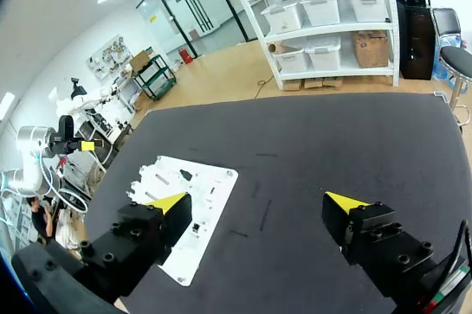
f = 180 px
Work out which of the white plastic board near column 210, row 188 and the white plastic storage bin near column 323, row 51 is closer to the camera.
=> the white plastic board
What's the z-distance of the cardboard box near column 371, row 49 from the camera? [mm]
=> 1129 mm
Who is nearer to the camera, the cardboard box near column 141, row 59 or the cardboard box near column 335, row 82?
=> the cardboard box near column 335, row 82
